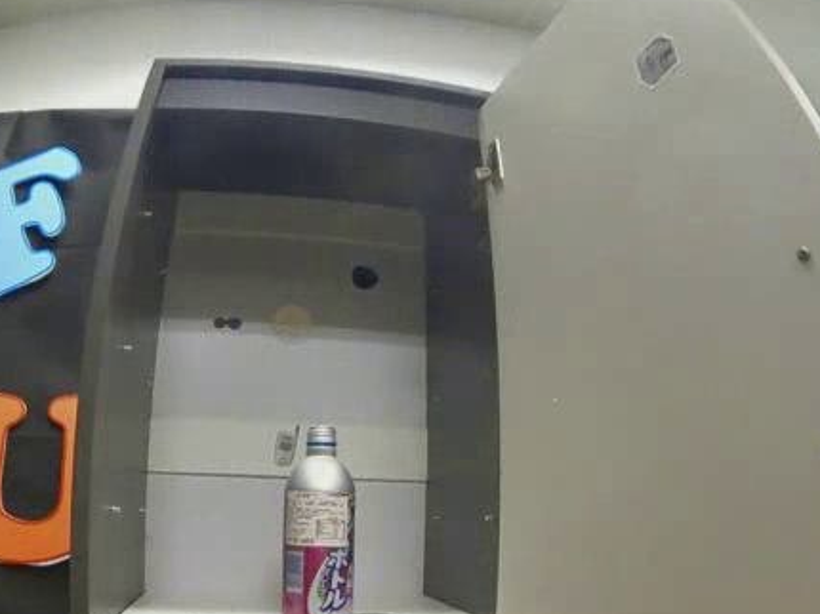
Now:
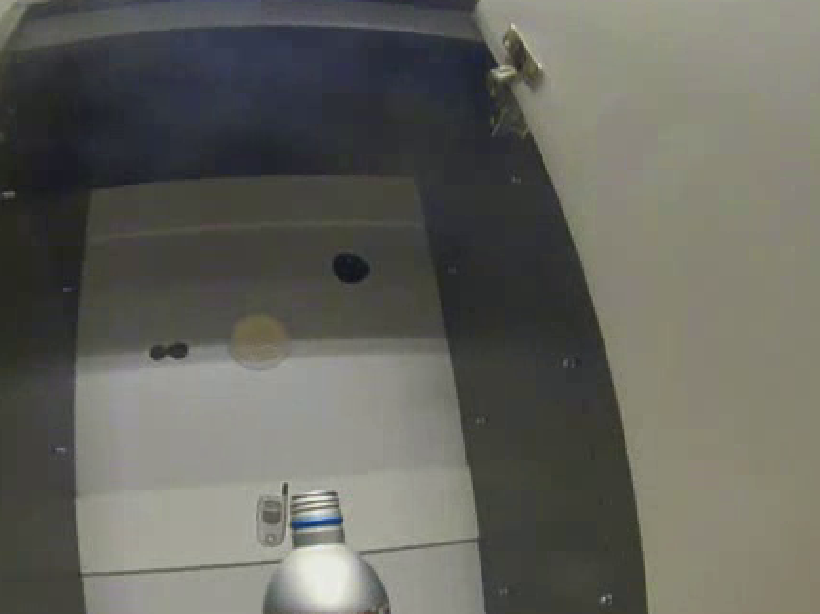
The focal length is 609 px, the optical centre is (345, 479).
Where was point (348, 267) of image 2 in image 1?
[362, 277]
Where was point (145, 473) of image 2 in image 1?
[200, 407]
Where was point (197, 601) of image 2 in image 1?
[225, 498]
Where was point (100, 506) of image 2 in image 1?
[166, 426]
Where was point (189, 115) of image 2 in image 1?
[269, 158]
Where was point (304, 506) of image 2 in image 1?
[312, 433]
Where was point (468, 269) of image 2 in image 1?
[445, 294]
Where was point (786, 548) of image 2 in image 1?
[561, 482]
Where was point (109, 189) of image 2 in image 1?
[193, 193]
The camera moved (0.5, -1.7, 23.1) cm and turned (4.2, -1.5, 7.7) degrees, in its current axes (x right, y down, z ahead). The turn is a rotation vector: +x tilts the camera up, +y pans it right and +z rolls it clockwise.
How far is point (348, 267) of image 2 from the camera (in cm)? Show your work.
Match in image 1: (362, 277)
Lens distortion: too large to triangulate
Depth by eye ≈ 54.8 cm
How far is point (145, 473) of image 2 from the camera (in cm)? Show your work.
Match in image 1: (200, 407)
Lens distortion: too large to triangulate
Depth by eye ≈ 48.6 cm
